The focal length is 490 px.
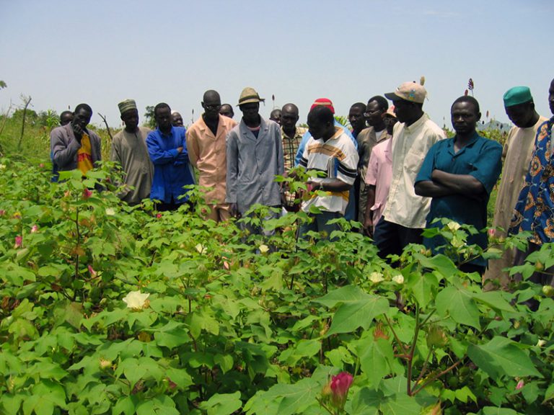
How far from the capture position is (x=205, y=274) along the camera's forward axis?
1.78m

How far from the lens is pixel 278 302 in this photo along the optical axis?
2.28 m

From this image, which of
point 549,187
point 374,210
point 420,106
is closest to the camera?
point 549,187

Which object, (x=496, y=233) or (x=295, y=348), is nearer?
(x=295, y=348)

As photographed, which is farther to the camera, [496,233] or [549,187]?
[496,233]

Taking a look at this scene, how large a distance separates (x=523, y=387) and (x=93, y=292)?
1.65m

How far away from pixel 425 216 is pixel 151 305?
2550mm

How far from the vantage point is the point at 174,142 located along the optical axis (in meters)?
5.39

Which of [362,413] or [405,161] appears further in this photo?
[405,161]

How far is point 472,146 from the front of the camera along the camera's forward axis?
319 cm

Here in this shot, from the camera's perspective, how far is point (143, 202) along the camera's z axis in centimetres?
410

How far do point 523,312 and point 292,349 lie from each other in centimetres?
84

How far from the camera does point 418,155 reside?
3.64 meters

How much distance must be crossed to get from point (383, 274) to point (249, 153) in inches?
106

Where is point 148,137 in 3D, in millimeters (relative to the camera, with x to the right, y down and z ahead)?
(-1418, -767, 5367)

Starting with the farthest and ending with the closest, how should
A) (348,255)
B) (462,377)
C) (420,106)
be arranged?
(420,106), (348,255), (462,377)

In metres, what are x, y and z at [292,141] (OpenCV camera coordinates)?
(0.18, -0.76, 5.57)

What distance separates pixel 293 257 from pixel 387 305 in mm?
1446

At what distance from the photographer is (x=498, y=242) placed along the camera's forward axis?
2248 mm

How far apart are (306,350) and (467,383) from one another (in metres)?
0.67

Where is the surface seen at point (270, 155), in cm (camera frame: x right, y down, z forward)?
(-6, -52, 483)

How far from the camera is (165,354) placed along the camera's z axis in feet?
5.82

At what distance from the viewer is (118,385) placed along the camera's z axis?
1.46 meters
